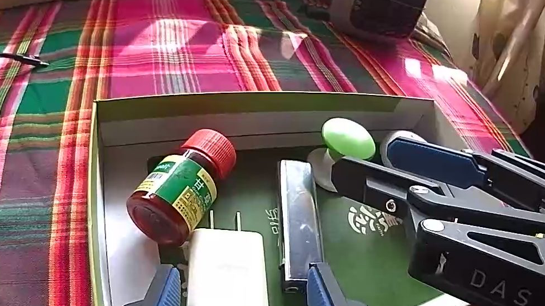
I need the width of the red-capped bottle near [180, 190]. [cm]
3.2 centimetres.
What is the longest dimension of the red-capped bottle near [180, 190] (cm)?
6.2 centimetres.
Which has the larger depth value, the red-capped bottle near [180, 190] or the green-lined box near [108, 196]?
The green-lined box.
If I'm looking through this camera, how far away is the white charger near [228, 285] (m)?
0.133 metres.
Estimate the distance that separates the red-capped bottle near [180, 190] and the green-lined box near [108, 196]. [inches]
2.0 inches.
